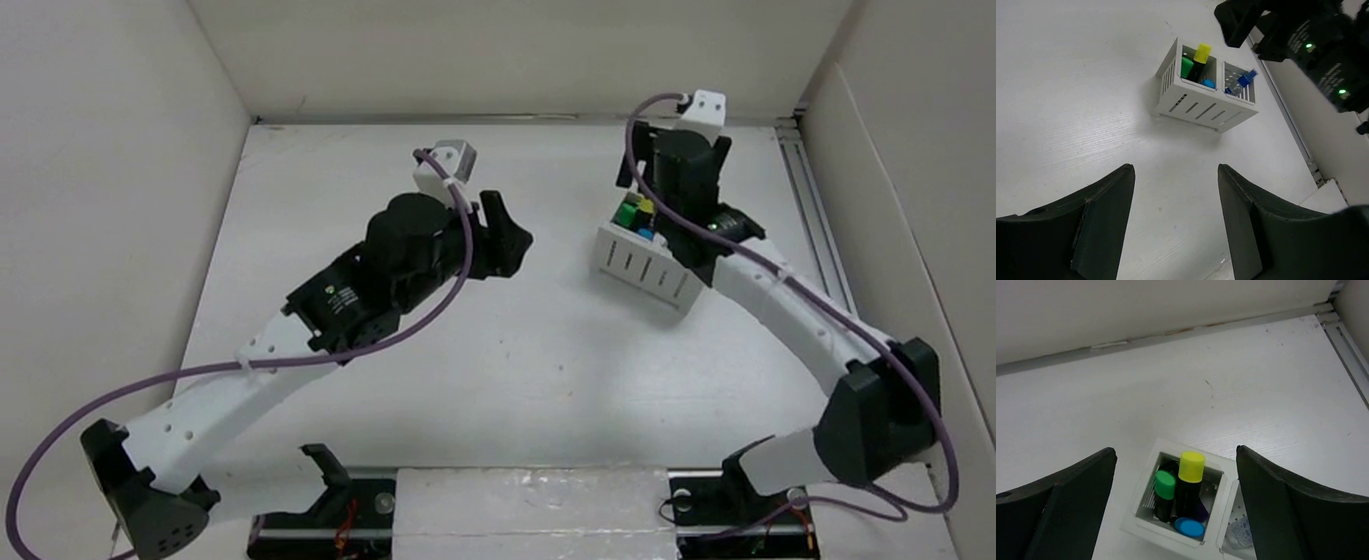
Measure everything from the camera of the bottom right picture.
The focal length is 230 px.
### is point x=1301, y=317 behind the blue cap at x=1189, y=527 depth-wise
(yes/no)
Yes.

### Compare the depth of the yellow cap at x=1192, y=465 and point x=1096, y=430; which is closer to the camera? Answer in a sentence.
Pretty sure it's the yellow cap at x=1192, y=465.

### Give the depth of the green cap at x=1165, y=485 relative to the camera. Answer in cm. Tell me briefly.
About 24.7 centimeters from the camera.

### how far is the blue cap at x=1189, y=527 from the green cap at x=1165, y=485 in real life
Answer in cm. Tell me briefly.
roughly 4.9 centimeters

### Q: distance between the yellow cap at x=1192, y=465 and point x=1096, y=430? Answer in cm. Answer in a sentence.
The distance is about 25.1 centimeters.

